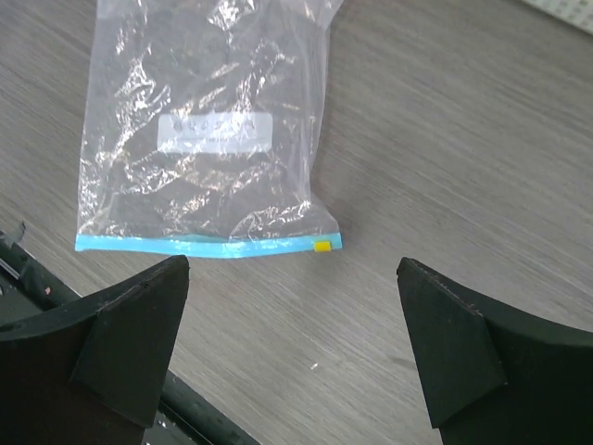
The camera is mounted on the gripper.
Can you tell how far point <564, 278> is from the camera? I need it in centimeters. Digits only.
30.2
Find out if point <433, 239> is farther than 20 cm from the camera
yes
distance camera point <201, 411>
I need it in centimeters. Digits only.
36.7
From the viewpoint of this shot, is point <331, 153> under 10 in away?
no
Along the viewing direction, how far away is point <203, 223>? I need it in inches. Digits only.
14.4
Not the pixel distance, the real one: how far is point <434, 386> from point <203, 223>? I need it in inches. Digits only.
11.5
